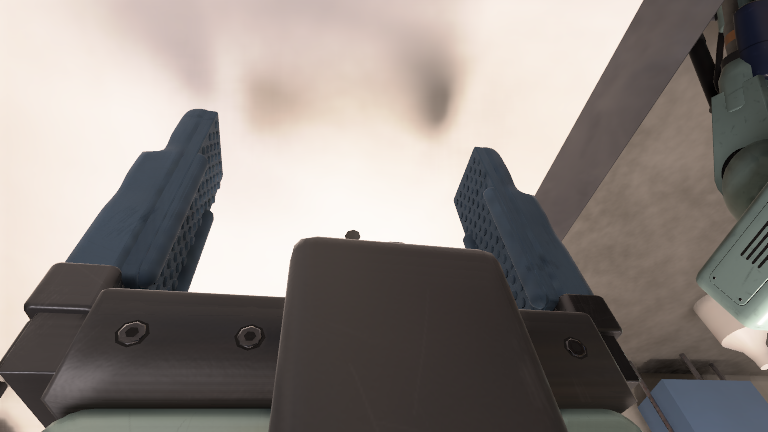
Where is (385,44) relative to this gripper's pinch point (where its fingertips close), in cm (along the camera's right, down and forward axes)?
(1.4, -4.9, 0.7)

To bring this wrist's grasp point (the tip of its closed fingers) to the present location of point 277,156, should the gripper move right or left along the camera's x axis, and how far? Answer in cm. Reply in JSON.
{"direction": "left", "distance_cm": 3.8}

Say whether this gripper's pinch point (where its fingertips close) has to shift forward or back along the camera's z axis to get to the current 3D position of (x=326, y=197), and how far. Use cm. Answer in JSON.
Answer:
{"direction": "forward", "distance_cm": 5.7}

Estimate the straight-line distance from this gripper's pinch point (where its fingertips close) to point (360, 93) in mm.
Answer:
39

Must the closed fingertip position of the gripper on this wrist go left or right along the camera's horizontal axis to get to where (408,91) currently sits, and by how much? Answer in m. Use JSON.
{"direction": "right", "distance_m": 0.025}

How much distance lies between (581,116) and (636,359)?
2.68m

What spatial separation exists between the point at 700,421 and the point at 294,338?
275.1cm

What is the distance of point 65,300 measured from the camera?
0.240 ft

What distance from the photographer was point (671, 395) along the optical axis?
210.5 cm

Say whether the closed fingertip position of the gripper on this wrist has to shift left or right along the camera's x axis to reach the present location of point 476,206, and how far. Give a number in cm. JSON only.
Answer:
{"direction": "right", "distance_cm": 4.8}

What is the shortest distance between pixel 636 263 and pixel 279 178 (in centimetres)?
197.8

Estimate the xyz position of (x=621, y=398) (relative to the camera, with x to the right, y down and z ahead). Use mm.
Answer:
(42, 33, 71)

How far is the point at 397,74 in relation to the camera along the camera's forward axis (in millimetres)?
172

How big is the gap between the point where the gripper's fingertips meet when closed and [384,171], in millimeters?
51

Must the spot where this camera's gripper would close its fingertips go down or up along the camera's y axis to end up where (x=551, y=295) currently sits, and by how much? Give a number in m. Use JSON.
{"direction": "down", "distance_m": 0.042}

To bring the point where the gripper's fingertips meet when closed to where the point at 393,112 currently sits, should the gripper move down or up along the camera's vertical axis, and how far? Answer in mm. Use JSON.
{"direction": "up", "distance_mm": 26}

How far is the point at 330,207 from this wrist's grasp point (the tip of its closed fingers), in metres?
0.07

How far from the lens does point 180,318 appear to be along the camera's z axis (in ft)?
0.22

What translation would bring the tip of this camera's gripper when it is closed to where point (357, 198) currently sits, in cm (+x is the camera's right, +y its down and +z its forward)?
(-0.1, 1.2, 5.9)

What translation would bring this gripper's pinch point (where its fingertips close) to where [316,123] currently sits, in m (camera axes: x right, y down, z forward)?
(-0.018, -0.021, 0.028)
